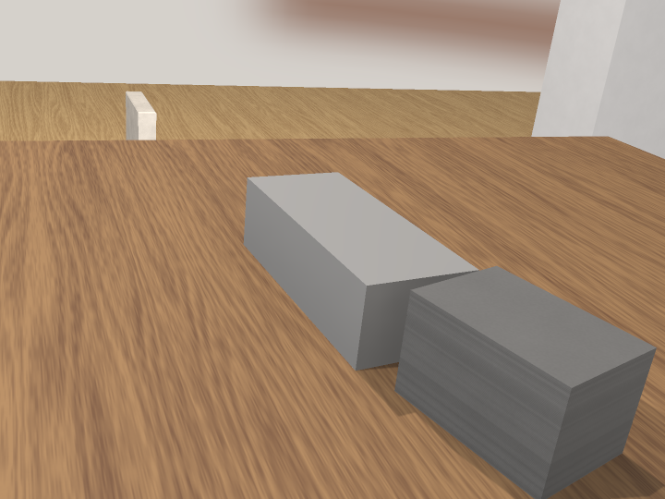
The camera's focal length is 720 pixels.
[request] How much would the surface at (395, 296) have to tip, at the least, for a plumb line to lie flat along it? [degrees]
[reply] ~0°
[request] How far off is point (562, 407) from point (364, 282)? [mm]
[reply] ~72 millimetres
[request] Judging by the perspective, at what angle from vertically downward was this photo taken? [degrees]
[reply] ~66°
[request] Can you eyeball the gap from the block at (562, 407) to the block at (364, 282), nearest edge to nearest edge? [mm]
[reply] ~7 millimetres
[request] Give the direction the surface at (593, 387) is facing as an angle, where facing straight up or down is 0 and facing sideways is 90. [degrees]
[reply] ~90°
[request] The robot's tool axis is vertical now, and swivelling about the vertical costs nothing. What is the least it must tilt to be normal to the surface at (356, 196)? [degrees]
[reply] ~0°
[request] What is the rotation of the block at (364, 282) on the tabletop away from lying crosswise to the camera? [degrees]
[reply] ~63°
